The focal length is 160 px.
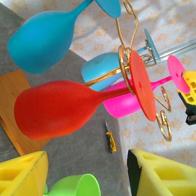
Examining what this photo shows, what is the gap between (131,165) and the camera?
3.40 inches

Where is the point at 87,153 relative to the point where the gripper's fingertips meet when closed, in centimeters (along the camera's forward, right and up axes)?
(51.1, -3.4, -17.2)

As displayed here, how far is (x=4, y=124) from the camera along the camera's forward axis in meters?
0.35

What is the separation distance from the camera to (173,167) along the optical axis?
0.234ft

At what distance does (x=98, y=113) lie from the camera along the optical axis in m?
0.76

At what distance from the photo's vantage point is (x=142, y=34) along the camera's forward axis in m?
0.70

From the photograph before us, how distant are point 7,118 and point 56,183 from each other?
7.29 inches

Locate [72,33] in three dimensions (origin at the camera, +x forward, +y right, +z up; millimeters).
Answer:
(239, -39, 96)

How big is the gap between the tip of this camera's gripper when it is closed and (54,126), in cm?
11.5

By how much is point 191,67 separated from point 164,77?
4.86 inches

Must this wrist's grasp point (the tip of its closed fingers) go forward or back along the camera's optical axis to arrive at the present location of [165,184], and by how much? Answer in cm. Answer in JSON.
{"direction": "back", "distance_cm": 3.4}

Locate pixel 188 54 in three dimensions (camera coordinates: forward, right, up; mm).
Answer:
(800, 435, 207)

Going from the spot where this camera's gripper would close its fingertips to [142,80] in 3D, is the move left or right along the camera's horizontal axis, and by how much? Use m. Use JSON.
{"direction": "right", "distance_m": 0.051}

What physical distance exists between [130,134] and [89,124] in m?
0.30

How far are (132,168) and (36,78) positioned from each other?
47.5 centimetres

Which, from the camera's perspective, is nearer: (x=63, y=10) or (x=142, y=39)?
(x=63, y=10)

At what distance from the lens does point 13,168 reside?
0.07 m

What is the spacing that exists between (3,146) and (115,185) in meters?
0.54

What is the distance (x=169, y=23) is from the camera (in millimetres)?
657

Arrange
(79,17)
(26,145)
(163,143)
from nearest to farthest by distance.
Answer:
1. (26,145)
2. (79,17)
3. (163,143)

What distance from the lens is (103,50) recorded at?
2.482 ft

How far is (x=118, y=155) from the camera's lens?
804mm

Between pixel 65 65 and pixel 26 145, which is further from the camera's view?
pixel 65 65

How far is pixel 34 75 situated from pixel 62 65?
15.8 centimetres

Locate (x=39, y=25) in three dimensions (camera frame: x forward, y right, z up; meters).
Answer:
(0.221, -0.082, 0.103)

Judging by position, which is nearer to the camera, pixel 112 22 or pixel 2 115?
pixel 2 115

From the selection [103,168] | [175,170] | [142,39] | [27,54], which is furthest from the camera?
[142,39]
